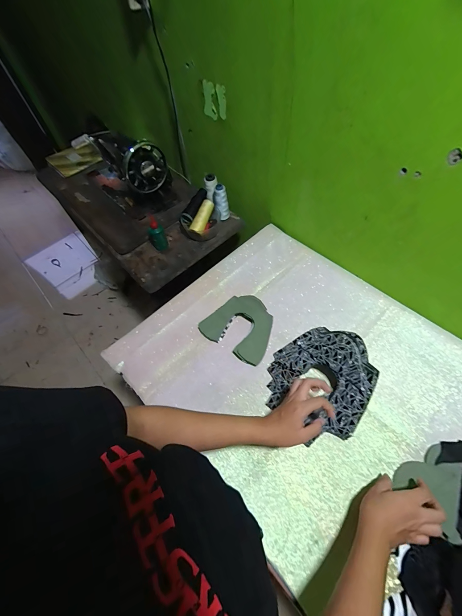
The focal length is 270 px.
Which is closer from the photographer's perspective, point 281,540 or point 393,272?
point 281,540

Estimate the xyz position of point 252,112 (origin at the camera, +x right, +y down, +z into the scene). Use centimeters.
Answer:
(6.0, -54.0, 74.4)

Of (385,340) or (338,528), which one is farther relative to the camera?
(385,340)

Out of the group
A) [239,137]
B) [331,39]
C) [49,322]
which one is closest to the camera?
[331,39]

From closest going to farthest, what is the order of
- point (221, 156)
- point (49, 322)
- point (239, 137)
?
point (239, 137) < point (221, 156) < point (49, 322)

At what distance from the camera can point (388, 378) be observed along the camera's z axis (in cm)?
58.2

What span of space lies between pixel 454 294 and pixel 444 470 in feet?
1.105

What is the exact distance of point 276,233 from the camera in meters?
0.827

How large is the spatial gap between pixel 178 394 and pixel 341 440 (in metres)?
0.344

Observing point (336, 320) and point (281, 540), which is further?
point (336, 320)

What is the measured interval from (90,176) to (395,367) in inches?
45.33

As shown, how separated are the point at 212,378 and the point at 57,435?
38.3 cm

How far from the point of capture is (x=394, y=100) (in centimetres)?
43.5

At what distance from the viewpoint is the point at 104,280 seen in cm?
163.0

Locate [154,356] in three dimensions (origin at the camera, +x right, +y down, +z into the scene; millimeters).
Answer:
(-183, 116, 641)

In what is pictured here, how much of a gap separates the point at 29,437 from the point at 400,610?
0.559 meters

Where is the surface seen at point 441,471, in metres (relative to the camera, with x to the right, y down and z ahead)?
(0.367, 0.285, 0.470)

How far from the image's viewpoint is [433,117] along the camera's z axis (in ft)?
1.331

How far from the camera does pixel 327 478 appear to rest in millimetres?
497

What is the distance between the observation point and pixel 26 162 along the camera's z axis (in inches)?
85.22

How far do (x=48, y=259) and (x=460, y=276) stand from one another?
2147 mm

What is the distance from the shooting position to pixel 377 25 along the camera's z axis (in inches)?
15.54

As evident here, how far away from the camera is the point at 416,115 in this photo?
0.422 metres
